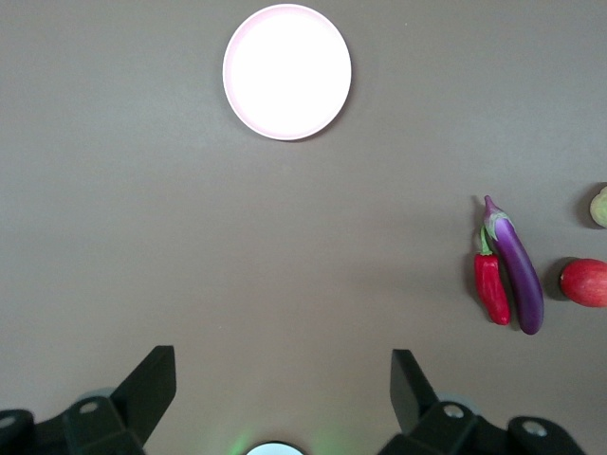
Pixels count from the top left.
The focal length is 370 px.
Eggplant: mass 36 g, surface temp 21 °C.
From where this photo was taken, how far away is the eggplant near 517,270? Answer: 58.7 cm
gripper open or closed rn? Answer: open
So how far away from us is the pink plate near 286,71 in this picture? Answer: 57.8 cm
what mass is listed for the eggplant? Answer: The eggplant's mass is listed as 36 g.
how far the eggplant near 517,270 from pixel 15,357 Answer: 92.8 cm
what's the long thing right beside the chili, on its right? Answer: a purple eggplant
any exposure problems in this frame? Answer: Yes, the plate at the top is blown out to nearly pure white.
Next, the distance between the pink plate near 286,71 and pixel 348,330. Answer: 44.9 cm
